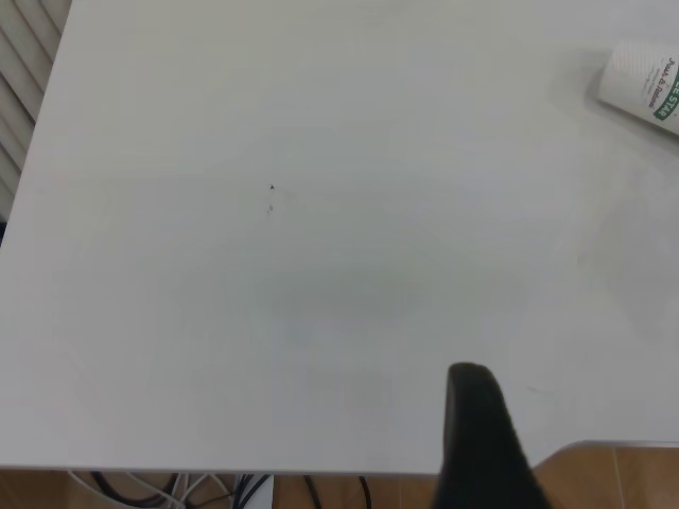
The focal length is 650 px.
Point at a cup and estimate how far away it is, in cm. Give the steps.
Pixel: (642, 86)
Opposite edges: (637, 117), (645, 42)
Span in pixels = √((645 - 637)² + (117 - 42)²) = 75 px
True span ≈ 6.1 cm
Depth = focal length · true span / span in pixels = 650 · 6.1 / 75 = 52.9 cm
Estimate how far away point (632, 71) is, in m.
0.52
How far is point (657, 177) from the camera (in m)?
0.56
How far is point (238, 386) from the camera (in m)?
0.49
